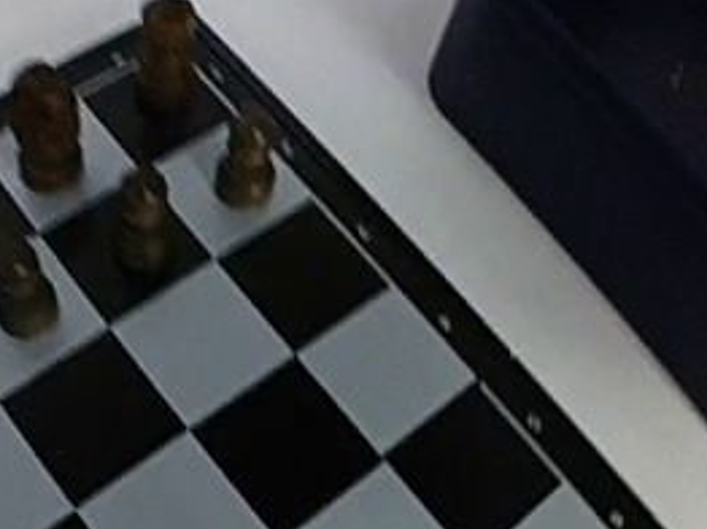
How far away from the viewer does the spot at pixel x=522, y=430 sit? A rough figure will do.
around 0.22 m
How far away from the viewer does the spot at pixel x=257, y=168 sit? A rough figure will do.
around 0.23 m
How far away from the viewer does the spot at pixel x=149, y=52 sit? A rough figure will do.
around 0.23 m
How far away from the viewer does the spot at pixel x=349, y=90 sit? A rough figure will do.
around 0.28 m
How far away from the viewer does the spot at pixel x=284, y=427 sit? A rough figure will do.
around 0.21 m
